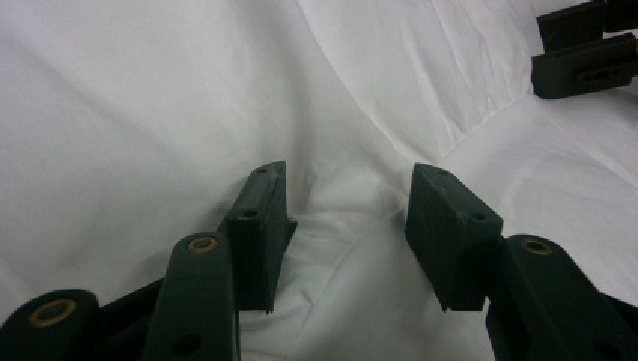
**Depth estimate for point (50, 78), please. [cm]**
Roughly 8.5 cm.

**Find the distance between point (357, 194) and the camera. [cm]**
Roughly 13.7 cm.

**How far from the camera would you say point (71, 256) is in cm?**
Roughly 8.6 cm.

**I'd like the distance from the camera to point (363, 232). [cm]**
Roughly 12.9 cm.

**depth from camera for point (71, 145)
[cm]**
Roughly 8.6 cm.

